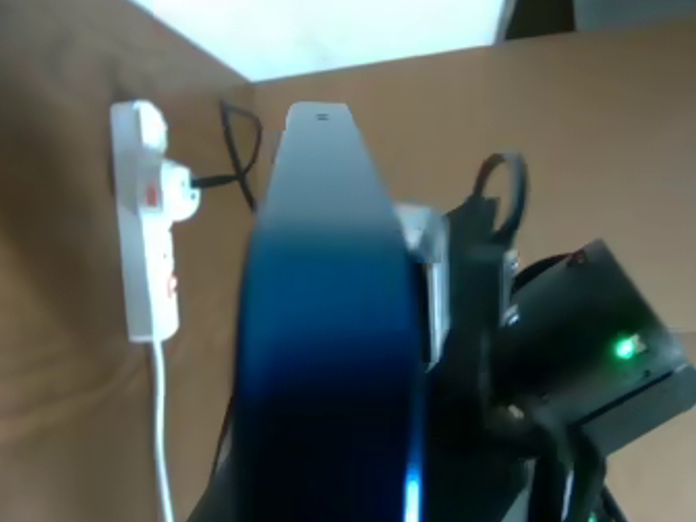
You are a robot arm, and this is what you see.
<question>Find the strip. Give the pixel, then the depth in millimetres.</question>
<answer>(x=150, y=249), 559 millimetres</answer>
